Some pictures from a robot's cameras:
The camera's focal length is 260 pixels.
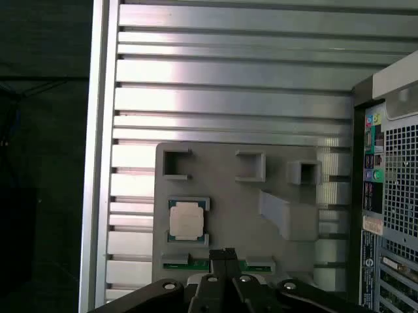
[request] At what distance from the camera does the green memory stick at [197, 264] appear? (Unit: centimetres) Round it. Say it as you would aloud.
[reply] thirty-three centimetres
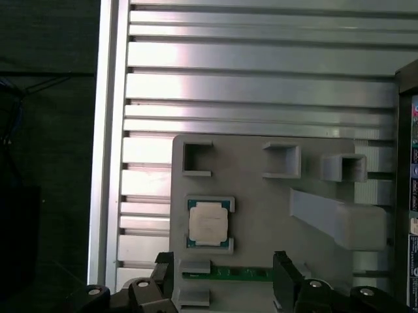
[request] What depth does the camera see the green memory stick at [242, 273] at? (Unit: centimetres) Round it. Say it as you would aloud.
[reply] twenty-nine centimetres
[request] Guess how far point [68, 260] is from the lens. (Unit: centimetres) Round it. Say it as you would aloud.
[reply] one hundred fourteen centimetres
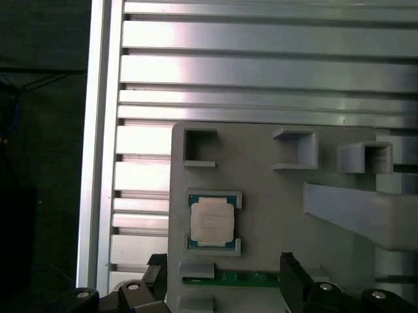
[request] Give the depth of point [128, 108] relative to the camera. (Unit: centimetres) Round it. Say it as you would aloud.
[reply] twenty-eight centimetres
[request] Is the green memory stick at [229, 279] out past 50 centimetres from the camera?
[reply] no
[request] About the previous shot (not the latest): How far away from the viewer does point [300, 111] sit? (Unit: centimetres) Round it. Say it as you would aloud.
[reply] thirty-one centimetres
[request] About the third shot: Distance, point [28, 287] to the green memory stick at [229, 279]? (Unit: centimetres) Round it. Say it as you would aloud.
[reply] one hundred twenty-four centimetres
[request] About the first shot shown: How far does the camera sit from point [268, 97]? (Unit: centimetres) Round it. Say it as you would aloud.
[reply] thirty-six centimetres
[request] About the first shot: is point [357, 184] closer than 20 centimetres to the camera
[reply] no
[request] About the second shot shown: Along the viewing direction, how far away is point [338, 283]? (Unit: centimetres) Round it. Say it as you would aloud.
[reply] thirty centimetres
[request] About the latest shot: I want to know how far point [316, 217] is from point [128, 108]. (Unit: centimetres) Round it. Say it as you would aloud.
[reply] twenty-three centimetres
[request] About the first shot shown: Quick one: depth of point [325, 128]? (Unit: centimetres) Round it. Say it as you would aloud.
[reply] thirty-six centimetres
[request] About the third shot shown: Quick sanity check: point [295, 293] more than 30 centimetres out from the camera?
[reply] no
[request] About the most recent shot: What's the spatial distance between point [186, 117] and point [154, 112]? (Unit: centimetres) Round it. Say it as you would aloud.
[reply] four centimetres
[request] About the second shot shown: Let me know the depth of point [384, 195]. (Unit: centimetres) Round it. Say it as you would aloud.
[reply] thirty-one centimetres
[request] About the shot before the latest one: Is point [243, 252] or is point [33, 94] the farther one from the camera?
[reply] point [33, 94]
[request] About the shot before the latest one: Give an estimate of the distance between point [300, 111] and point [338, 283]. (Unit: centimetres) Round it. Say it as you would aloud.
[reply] twenty-one centimetres
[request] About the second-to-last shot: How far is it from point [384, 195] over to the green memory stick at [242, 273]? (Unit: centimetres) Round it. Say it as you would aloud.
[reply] nineteen centimetres
